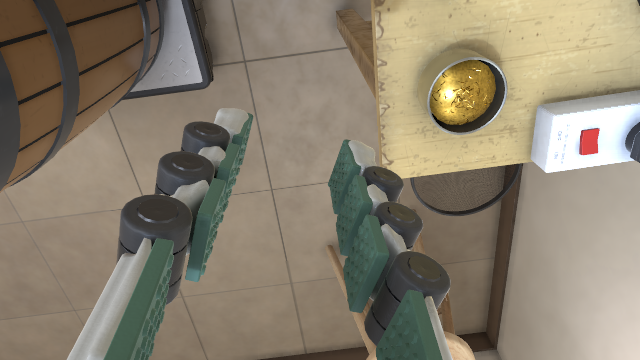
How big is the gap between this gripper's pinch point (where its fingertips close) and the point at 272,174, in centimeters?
110.5

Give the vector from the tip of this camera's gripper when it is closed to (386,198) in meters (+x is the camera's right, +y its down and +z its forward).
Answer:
(0.032, 0.009, -0.017)

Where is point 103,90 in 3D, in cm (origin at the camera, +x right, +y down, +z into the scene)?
(-32.4, -13.4, 60.4)

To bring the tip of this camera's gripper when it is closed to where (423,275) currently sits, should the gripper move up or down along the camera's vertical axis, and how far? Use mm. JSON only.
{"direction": "down", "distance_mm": 26}

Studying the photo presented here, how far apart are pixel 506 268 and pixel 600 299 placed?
46.9 cm

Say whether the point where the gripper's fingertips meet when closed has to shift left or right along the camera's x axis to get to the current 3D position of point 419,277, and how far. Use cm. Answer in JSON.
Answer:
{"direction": "right", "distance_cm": 3.4}

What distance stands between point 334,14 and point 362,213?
1.002 meters

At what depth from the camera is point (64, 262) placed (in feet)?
4.498

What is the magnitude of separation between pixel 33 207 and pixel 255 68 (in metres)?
0.836

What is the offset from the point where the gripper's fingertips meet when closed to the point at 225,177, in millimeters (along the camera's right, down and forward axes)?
(-17, 2, -32)

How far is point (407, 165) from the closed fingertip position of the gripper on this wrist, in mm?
257

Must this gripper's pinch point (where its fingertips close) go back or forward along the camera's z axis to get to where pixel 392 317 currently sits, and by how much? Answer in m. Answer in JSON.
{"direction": "back", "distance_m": 0.051}

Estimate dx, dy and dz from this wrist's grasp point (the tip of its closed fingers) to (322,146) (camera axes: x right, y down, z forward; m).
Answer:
(0.018, -0.097, 1.058)

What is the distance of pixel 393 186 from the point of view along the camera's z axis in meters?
0.137

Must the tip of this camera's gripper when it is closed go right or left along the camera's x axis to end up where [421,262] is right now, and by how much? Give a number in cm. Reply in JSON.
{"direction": "right", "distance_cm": 3.6}

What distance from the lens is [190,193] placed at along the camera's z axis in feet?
0.332

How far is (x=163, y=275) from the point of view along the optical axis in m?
0.079

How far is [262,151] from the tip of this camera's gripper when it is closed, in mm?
1072

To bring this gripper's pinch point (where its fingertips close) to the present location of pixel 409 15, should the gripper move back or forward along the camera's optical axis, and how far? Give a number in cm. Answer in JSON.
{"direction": "forward", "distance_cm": 17.3}

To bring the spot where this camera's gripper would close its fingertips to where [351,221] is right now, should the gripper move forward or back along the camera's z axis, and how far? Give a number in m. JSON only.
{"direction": "back", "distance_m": 0.020}
